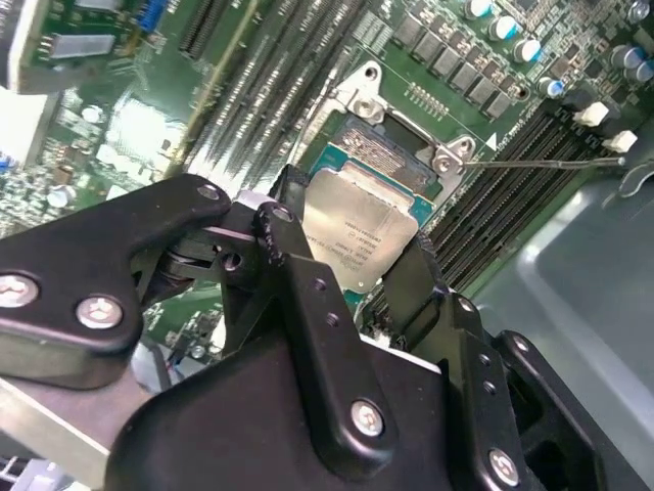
Input: Say the depth of the open socket at pixel (393, 153).
Output: Approx. 0.188 m.
Input: Am I right that the surface at (582, 367) is closer to the camera than the thin metal lever at pixel (546, 164), or not? (yes/no)
Output: Yes.
Input: Tell me if the surface at (273, 16) is nearer to the camera than 0.2 m. (yes/no)
Output: Yes.
Input: I want to know how far the cpu at pixel (363, 230) is from the camera.
Output: Approx. 0.146 m.
Input: Along the viewing direction, how far away is the surface at (417, 153)?
Output: Approx. 0.190 m.
